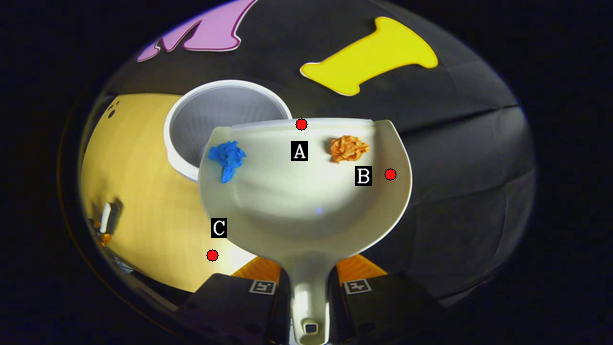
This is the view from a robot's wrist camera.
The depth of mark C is 30.8 cm.
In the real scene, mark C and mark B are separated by 46.0 cm, point to point.
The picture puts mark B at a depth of 14.8 cm.
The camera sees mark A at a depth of 16.2 cm.
